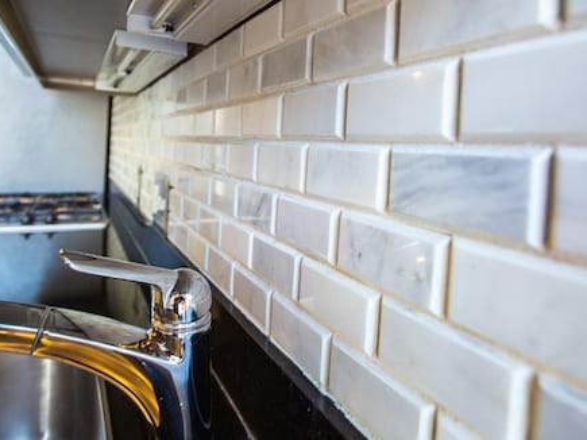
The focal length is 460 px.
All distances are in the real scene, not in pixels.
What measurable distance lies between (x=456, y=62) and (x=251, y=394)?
0.45 meters

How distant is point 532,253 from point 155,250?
1082 mm

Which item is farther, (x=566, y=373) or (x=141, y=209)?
(x=141, y=209)

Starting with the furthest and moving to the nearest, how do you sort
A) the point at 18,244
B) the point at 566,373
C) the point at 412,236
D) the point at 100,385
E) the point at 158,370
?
the point at 18,244
the point at 100,385
the point at 158,370
the point at 412,236
the point at 566,373

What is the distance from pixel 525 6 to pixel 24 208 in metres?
2.20

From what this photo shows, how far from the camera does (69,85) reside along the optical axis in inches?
80.7

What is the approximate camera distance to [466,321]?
33cm

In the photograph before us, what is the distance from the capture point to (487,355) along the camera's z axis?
0.31 meters

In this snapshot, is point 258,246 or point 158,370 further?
point 258,246

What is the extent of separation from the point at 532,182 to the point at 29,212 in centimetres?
204

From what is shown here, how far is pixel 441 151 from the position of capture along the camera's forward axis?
1.14 feet

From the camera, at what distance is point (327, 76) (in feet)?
1.65

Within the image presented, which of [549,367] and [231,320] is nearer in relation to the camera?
[549,367]

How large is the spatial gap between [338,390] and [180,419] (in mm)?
192

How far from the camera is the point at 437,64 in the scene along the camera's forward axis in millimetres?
353

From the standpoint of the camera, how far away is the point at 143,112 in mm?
1706

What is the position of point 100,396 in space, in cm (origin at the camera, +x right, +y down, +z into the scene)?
(-33, 30, 77)

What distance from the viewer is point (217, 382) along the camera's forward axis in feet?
2.22

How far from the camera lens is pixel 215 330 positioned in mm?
765

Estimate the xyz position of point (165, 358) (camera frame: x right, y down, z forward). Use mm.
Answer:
(-147, 158, 520)

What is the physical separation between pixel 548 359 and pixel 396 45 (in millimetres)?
266

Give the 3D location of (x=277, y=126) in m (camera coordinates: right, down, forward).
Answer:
(-0.02, -0.12, 0.61)

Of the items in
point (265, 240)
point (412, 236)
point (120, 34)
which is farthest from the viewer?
point (120, 34)
